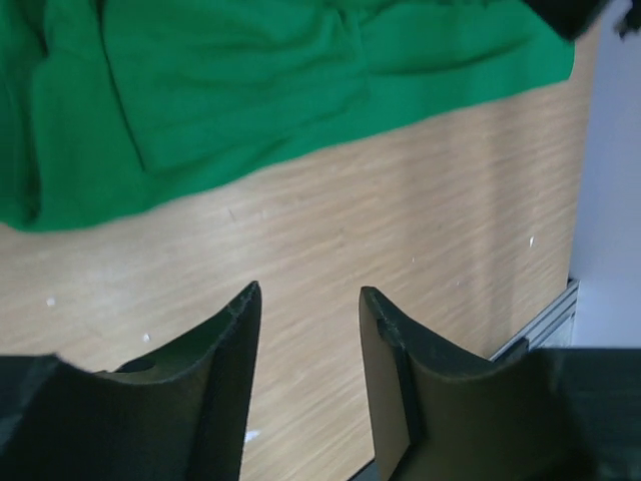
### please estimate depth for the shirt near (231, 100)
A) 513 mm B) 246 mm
B

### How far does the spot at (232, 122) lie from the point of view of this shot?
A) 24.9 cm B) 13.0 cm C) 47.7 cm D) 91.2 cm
A

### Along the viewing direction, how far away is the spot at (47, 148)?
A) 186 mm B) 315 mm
A

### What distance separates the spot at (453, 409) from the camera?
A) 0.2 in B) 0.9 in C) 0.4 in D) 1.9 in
D

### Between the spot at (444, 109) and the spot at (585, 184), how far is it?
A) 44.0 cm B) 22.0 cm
A

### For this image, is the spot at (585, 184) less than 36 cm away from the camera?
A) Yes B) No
B

